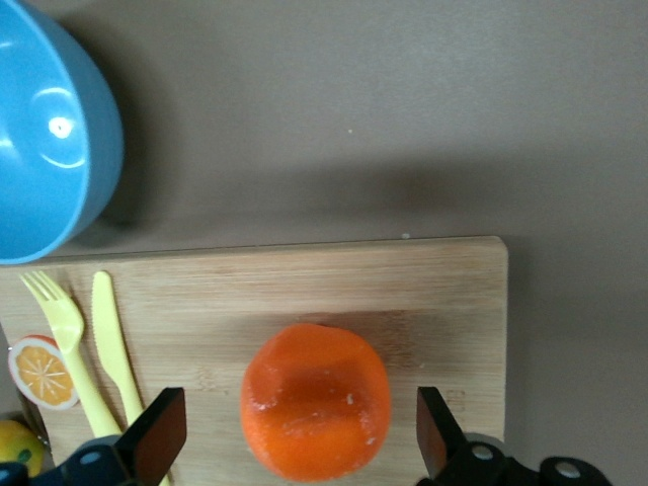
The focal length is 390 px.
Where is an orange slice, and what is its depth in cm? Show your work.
Position in the image: (36, 367)
Opposite edges: (25, 338), (54, 409)
Apparent size = sqrt((54 - 25)^2 + (409 - 338)^2) = 77 px
Physical size ≈ 5.6 cm
Depth = focal length * physical size / apparent size = 390 * 5.6 / 77 = 28.4 cm
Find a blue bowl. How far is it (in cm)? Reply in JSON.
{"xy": [62, 137], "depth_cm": 22.0}
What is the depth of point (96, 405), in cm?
26.5
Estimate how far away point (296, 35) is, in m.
0.193
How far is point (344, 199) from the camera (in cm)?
21.2
